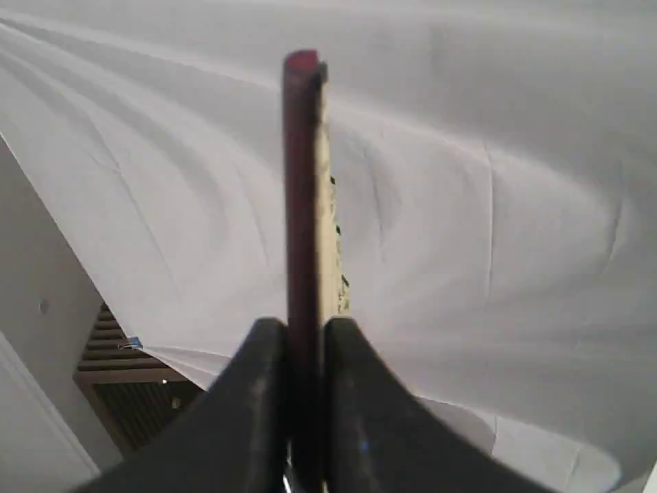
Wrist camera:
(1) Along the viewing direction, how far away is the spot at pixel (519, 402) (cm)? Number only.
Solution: 187.3
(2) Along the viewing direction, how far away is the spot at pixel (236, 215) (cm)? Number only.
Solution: 139.0
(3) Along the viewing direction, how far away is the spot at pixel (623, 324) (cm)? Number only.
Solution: 158.6
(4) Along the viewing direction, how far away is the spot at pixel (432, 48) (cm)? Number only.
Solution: 108.9
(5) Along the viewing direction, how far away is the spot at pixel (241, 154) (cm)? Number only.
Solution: 125.3
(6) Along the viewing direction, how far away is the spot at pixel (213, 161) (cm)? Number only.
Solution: 127.5
